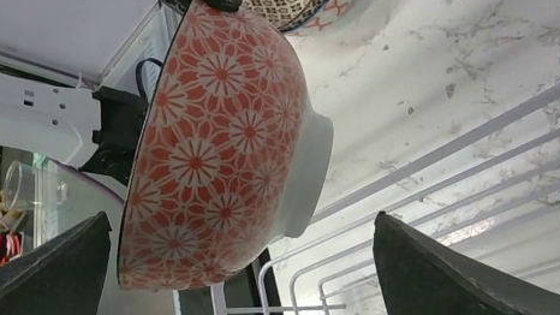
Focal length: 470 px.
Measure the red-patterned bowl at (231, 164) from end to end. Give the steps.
Physical size ~ 8.9 cm
Opposite edges: (203, 285), (263, 20)
Size in the image = sqrt((263 - 203)**2 + (285 - 20)**2) = 272 px
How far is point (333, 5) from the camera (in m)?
0.389
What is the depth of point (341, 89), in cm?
42.6
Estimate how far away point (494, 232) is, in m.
0.306
